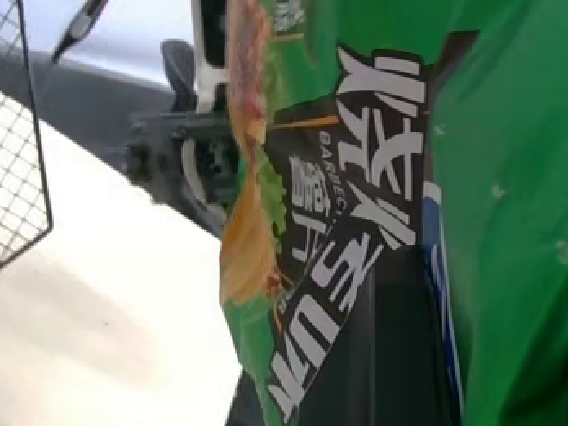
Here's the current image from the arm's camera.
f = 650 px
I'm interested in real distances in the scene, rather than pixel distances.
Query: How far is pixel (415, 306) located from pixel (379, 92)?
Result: Around 4.0 cm.
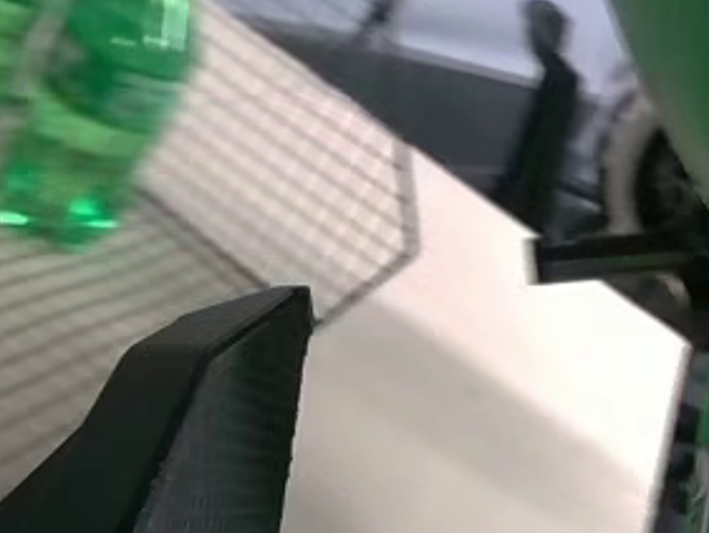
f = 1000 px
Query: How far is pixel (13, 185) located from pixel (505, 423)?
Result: Around 27.7 cm.
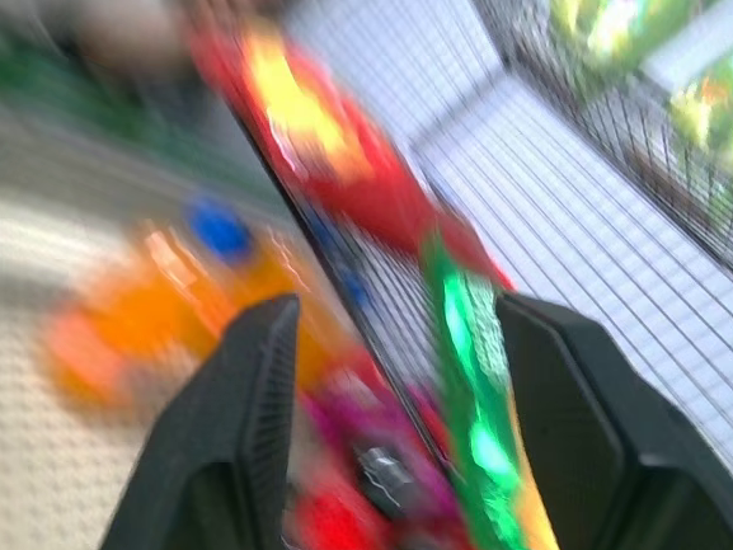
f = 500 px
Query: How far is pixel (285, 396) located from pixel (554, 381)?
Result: Around 4.2 cm.
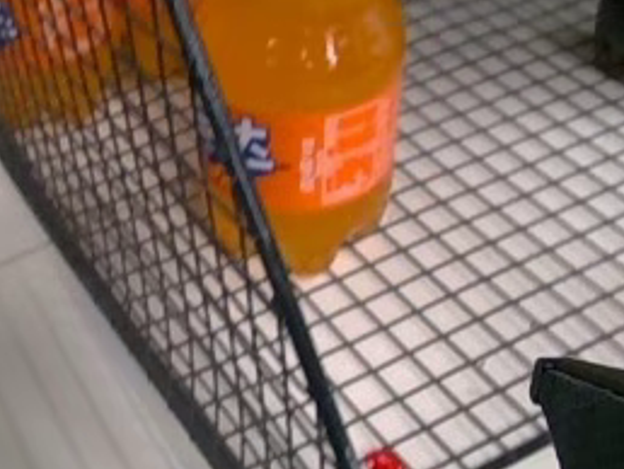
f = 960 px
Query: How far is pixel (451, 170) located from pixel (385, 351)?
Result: Around 8.6 cm.
